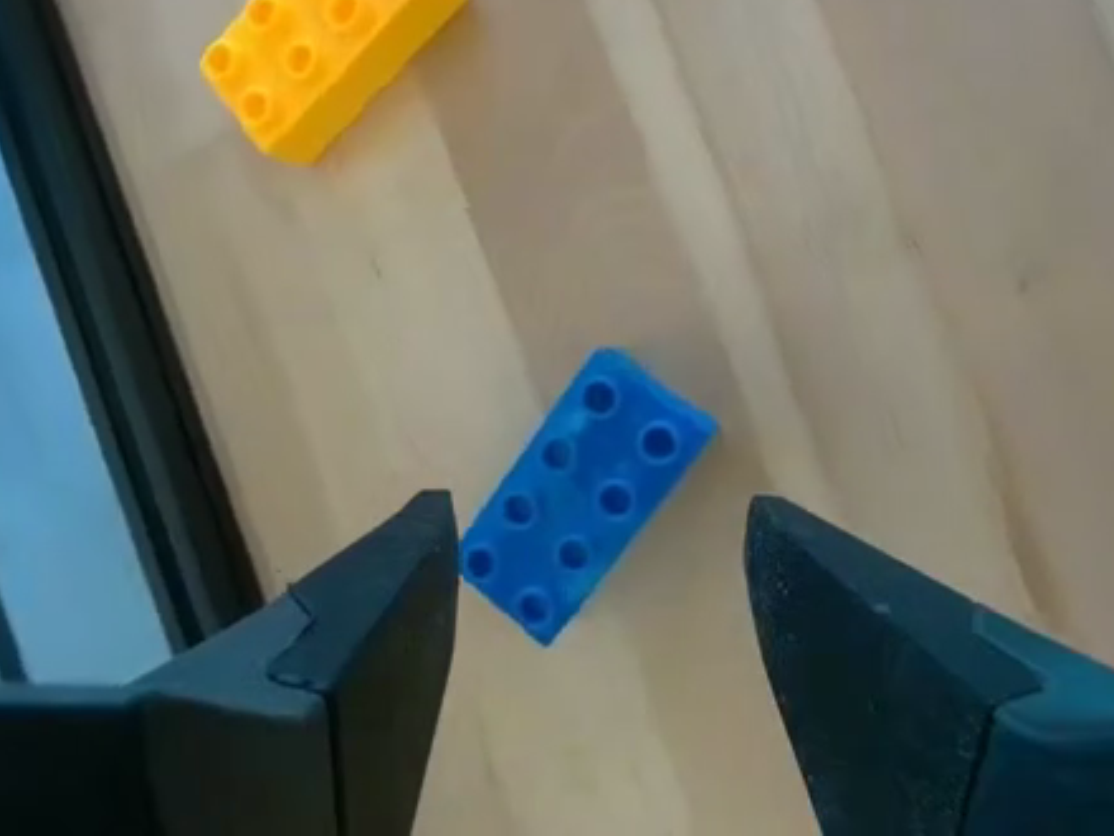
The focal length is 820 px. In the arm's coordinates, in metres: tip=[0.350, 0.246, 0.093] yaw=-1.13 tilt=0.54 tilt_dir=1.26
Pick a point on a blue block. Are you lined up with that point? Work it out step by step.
Blue block: pixel (588, 495)
Spot straight below the gripper: (732, 474)
Gap right in the image ≈ -0.028 m
Gap up in the image ≈ -0.003 m
Image right, in the arm's axes = (cos(yaw), sin(yaw)) = (cos(-1.13), sin(-1.13)) = (0.427, -0.904)
Image up, in the arm's axes = (-sin(yaw), cos(yaw)) = (0.904, 0.427)
Move = gap right * image right + gap up * image up = -0.028 * (0.427, -0.904) + (-0.003) * (0.904, 0.427) = (-0.015, 0.024) m
Target = tip + move = (0.350, 0.246) + (-0.015, 0.024) = (0.335, 0.270) m
Length of the move = sqrt((-0.015)^2 + 0.024^2) = 0.028 m
Lined up (within 0.02 m)? 0.028 >= 0.02, so no
